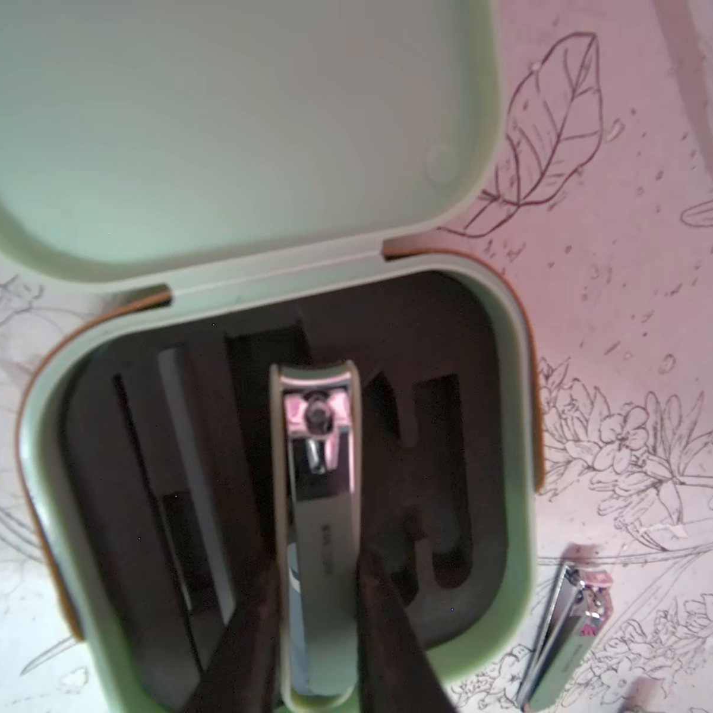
> how far till the fingertips are even with the open mint case at (519, 432)
Tell me briefly.
Roughly 1.7 centimeters ahead of the tips.
> Looking at the image, is the open mint case at (519, 432) situated on the gripper's left or right? Tell me briefly.
From what I can see, right.
> The nail clipper at (318, 469) relative to the end effector axis, up/down, as seen from the wrist camera? Answer in a sentence.
Go 3.2 centimeters up.
> Find the gripper-frame vertical offset from the pointing axis to the open mint case at (519, 432). Tell me briefly.
2.7 centimeters up relative to the gripper axis.
